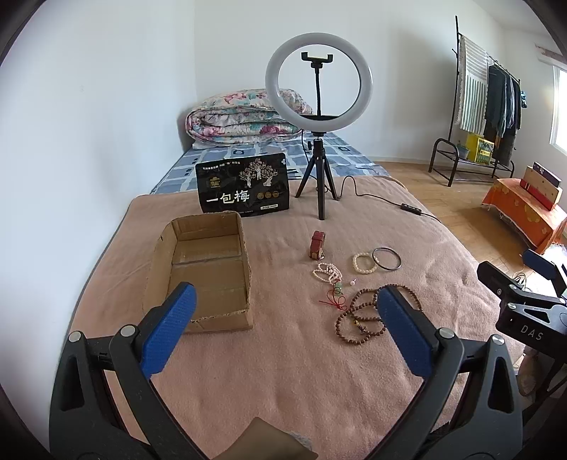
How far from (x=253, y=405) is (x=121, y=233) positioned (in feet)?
1.840

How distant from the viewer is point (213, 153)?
110.5 centimetres

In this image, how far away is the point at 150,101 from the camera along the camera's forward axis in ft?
2.297

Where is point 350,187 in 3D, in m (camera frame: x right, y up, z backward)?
(0.224, 0.124, -0.720)

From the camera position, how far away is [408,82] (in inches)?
58.78

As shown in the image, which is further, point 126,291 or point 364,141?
point 364,141

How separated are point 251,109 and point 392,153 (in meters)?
1.497

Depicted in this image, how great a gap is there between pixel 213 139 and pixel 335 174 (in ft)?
2.485

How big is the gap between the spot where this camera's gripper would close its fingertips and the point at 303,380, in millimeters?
219

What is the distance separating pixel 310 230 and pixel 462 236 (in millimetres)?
1123

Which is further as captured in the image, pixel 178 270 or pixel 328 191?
pixel 328 191

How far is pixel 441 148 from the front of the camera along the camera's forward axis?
172.0 centimetres

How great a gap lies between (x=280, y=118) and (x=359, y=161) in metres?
0.524

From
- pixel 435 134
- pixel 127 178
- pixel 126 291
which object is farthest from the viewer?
pixel 435 134

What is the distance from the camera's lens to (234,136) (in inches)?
46.88

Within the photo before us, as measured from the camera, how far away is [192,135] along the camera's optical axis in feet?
3.639

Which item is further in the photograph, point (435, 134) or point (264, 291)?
point (435, 134)

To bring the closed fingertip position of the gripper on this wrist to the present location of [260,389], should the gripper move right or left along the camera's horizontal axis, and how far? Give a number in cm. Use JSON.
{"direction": "left", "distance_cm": 3.2}

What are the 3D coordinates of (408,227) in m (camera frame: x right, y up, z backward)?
(0.333, -0.012, -0.524)

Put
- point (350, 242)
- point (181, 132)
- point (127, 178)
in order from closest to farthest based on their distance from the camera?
1. point (350, 242)
2. point (127, 178)
3. point (181, 132)

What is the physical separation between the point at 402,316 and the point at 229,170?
525 mm

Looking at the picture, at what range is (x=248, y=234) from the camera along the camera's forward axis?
515 mm

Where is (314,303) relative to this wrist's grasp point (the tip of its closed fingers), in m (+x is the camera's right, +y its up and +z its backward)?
(0.052, -0.103, -0.226)

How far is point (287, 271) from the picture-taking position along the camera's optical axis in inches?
16.41

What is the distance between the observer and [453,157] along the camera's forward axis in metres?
1.487

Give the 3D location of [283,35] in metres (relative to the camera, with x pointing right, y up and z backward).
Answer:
(-0.011, 1.449, -1.216)

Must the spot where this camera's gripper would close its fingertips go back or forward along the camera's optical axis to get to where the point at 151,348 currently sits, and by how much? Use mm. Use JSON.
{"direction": "back", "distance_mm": 69}
